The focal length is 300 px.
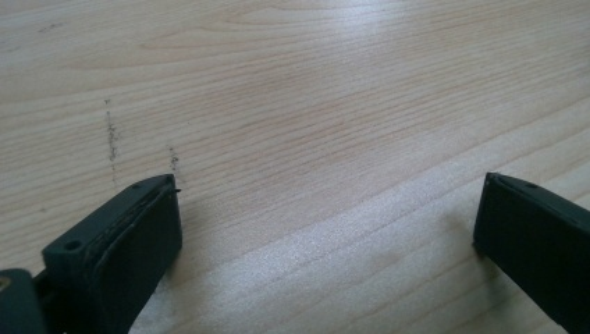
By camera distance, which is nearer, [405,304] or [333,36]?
[405,304]

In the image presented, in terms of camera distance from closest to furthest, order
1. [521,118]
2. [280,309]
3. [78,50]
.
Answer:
1. [280,309]
2. [521,118]
3. [78,50]

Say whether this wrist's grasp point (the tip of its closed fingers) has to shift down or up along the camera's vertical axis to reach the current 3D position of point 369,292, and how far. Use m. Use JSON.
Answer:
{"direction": "down", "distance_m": 0.030}

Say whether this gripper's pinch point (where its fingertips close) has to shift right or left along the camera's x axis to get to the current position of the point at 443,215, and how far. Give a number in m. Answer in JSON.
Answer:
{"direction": "right", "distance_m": 0.039}

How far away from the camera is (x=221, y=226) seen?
9.8 cm

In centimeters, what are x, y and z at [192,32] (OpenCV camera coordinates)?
(-4.7, -6.2, 13.9)

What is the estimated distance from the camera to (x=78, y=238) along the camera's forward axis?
55 mm

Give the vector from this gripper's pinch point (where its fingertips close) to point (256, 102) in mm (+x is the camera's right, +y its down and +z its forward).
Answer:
(-25, -33, 7)

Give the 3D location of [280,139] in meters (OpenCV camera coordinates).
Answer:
(-0.006, -0.010, 0.112)

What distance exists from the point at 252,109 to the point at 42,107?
8.5cm

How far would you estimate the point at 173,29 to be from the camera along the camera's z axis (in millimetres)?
140

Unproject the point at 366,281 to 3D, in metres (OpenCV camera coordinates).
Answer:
(0.021, 0.034, 0.090)

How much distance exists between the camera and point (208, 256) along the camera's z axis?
94 mm

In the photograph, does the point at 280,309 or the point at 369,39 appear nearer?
the point at 280,309

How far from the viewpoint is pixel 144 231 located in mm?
68

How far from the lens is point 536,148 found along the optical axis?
10.9 centimetres

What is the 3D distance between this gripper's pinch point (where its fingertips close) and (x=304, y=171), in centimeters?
1.1

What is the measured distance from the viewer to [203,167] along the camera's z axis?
4.24 inches

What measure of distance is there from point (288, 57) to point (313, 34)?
0.060 feet

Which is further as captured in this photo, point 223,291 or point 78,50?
point 78,50

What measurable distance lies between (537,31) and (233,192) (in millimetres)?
151

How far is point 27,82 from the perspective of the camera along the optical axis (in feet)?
0.42

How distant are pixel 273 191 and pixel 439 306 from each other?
0.06 metres

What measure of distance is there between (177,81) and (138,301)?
0.09m

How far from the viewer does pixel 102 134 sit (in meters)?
0.12

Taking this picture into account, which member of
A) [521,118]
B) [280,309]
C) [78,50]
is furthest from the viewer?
[78,50]

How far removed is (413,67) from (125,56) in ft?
0.41
